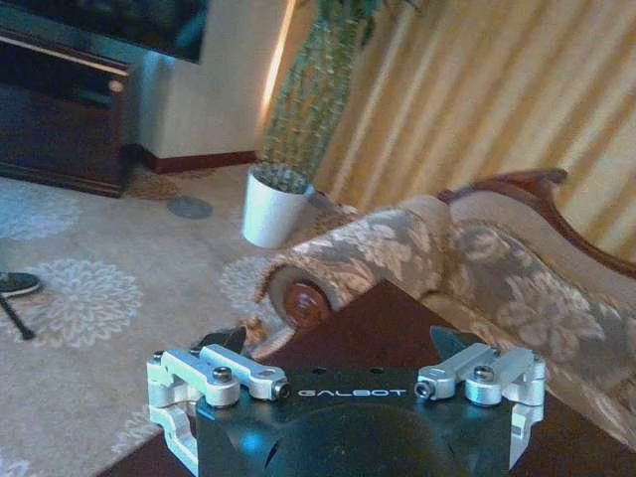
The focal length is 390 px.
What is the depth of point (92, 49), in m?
1.774
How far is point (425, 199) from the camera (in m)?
1.612
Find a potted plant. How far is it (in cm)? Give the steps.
Position in the image: (314, 91)
Endpoints: (275, 106), (334, 129)
Size in pixels = √((334 − 275)² + (129 − 106)²) = 63 px
Actual size ≈ 29.4 cm
Distance from the camera = focal length × actual size / size in pixels = 390 × 29.4 / 63 = 182.0 cm
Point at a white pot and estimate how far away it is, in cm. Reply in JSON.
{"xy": [272, 211], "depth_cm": 190.9}
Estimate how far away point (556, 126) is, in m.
1.788
